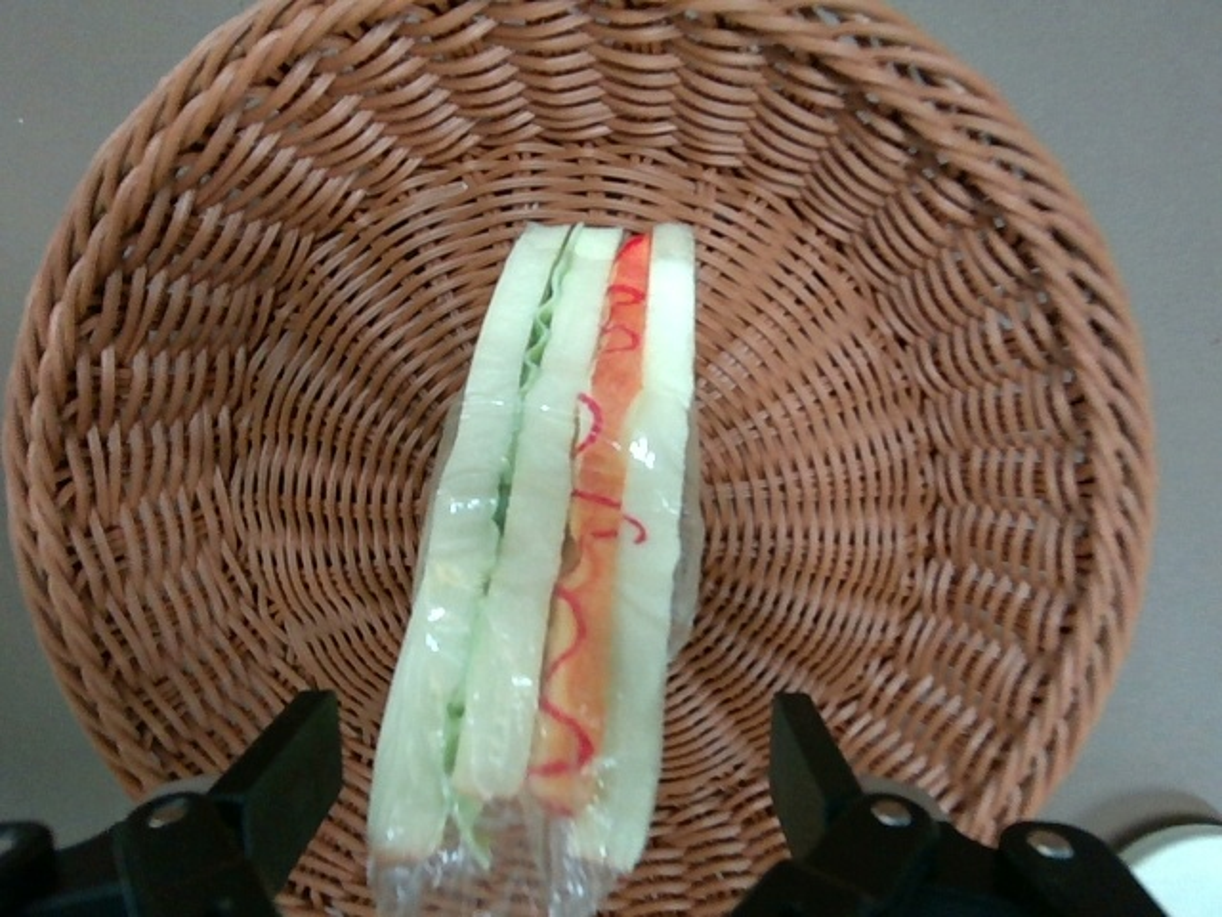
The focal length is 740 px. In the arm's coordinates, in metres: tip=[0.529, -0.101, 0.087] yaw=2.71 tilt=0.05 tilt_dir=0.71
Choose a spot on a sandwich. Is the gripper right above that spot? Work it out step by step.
Sandwich: at (564, 575)
Spot straight below the gripper: (561, 705)
Gap right in the image ≈ 0.003 m
Gap up in the image ≈ 0.036 m
Image right, in the arm's axes = (cos(yaw), sin(yaw)) = (cos(2.71), sin(2.71)) = (-0.908, 0.418)
Image up, in the arm's axes = (-sin(yaw), cos(yaw)) = (-0.418, -0.908)
Move = gap right × image right + gap up × image up = 0.003 × (-0.908, 0.418) + 0.036 × (-0.418, -0.908) = (-0.018, -0.031) m
New position = tip + move = (0.529, -0.101) + (-0.018, -0.031) = (0.511, -0.132) m
Length of the move = √((-0.018)² + (-0.031)²) = 0.036 m
Lined up (within 0.02 m)? 0.036 ≥ 0.02, so no
